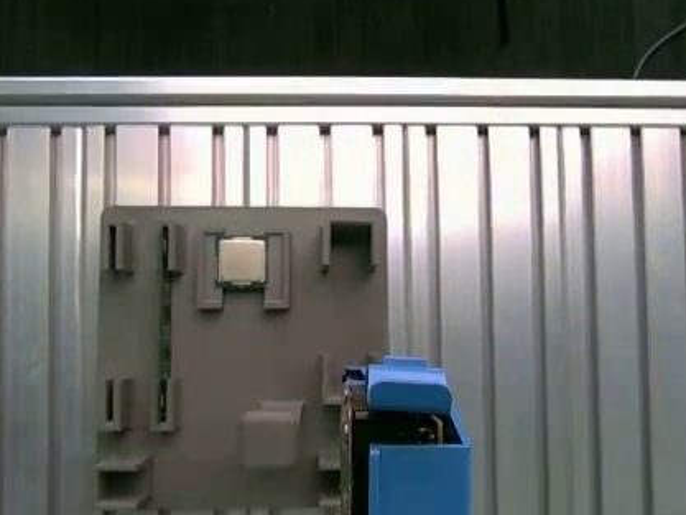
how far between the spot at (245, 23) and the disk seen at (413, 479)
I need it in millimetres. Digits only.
1340
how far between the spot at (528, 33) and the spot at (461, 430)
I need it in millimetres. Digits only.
1379
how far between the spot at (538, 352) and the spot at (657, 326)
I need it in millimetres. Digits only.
94
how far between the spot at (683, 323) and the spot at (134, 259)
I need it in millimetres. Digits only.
410
